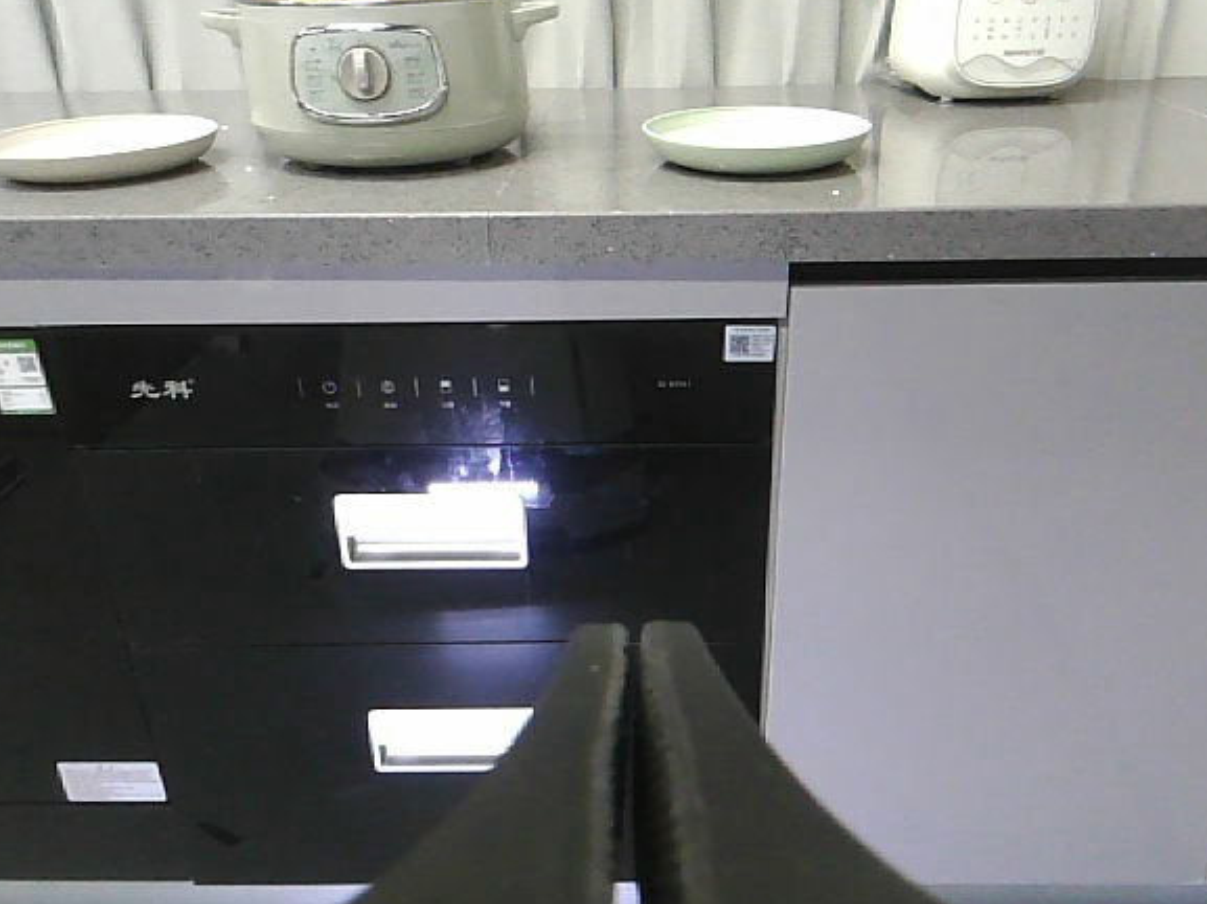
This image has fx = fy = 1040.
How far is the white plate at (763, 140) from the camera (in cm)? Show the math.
Real size ≈ 17.9 cm
Edges: (651, 140), (860, 140)
Size in pixels = 860 − 651 = 209 px
Distance from the camera = focal length × real size / size in pixels = 1040 × 17.9 / 209 = 89.1 cm
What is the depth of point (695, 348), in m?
0.840
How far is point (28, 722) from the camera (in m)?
1.005
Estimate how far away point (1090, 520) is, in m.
0.879
